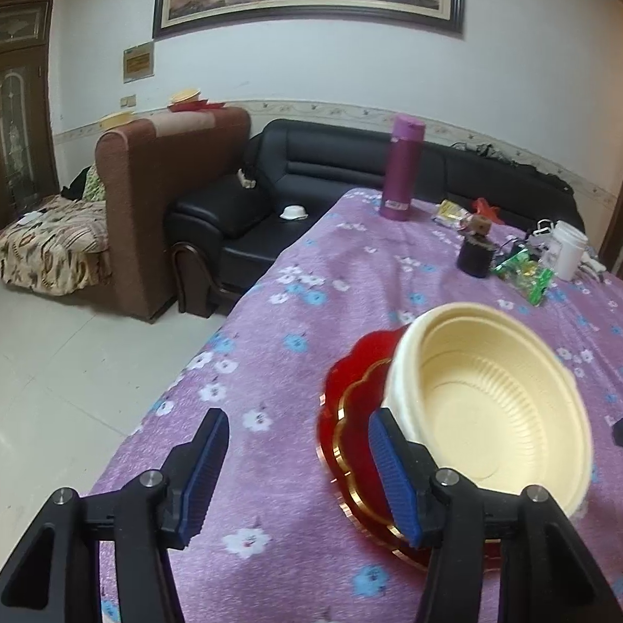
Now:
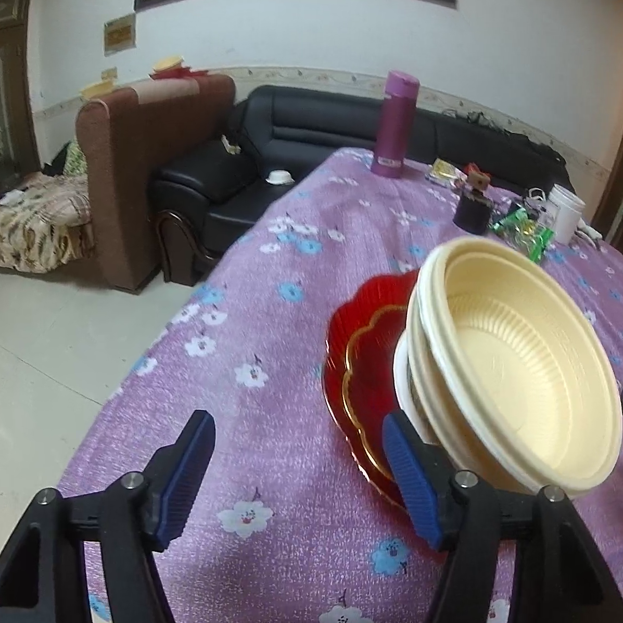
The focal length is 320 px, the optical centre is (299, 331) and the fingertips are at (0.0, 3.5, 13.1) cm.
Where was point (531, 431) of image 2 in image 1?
[506, 473]
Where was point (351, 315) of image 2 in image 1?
[347, 369]
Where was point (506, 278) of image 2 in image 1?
[489, 337]
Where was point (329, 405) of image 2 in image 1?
[323, 450]
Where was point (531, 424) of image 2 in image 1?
[506, 469]
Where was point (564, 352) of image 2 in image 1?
[544, 402]
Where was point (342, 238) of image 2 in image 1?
[346, 288]
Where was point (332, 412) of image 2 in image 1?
[325, 457]
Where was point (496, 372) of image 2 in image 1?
[476, 422]
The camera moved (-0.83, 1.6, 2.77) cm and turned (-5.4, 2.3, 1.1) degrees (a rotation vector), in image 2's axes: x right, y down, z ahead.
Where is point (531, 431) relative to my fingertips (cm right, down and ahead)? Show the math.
Match in image 1: (506, 473)
Lens distortion: too large to triangulate
Estimated depth ≈ 14.3 cm
Right of the camera ≈ 13.5 cm
Down from the camera ≈ 5.8 cm
From the fingertips = (right, down, depth) - fingertips = (13.5, 5.8, 14.3) - (0.0, 3.5, 13.1) = (13.5, 2.3, 1.2) cm
Between the fingers? no
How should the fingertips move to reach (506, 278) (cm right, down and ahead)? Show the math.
Match in image 1: (489, 337)
Lens distortion: too large to triangulate
Estimated depth ≈ 16.9 cm
Right of the camera ≈ 13.0 cm
Down from the camera ≈ -3.3 cm
From the fingertips = (right, down, depth) - fingertips = (13.0, -3.3, 16.9) - (0.0, 3.5, 13.1) = (13.0, -6.8, 3.8) cm
Between the fingers? no
